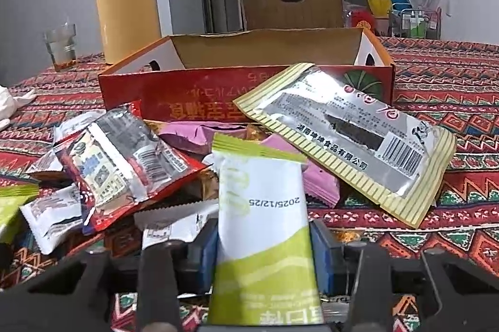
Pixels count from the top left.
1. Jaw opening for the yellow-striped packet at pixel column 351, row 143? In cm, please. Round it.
7
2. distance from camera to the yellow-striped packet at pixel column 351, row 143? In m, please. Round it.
0.27
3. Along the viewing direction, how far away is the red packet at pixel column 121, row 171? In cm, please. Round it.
23
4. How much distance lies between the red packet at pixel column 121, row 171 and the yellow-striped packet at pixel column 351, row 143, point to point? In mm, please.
169
